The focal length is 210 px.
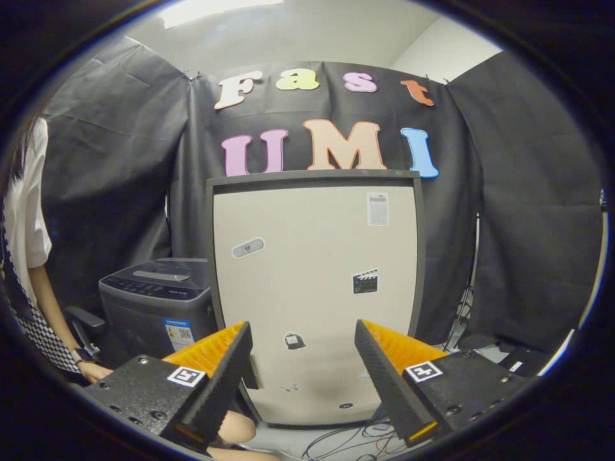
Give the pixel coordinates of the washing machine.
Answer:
(157, 304)

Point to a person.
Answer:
(29, 243)

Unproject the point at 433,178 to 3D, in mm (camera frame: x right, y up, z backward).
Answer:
(433, 211, -612)

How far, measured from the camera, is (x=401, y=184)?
0.836 feet

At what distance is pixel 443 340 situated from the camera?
24.26 inches

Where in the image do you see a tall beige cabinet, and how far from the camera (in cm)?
(318, 282), 24.8 cm

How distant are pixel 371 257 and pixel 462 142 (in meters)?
0.777

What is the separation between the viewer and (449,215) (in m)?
0.608

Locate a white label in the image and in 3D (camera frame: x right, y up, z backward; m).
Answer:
(378, 209), at (0.090, 0.031, -0.252)

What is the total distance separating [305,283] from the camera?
24.8 centimetres

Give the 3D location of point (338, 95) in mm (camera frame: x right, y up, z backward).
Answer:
(110, 552, -589)

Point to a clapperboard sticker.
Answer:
(364, 281)

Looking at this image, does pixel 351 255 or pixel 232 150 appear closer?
pixel 351 255

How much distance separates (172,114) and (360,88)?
2.470ft

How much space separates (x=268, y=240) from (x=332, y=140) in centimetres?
48.6

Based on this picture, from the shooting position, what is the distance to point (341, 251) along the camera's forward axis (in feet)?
0.820

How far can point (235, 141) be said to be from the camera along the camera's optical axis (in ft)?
1.980

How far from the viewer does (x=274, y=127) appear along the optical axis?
1.946ft

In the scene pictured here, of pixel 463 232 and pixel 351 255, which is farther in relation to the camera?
pixel 463 232

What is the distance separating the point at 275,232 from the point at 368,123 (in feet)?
1.917

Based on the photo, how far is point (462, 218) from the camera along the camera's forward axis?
0.610 m
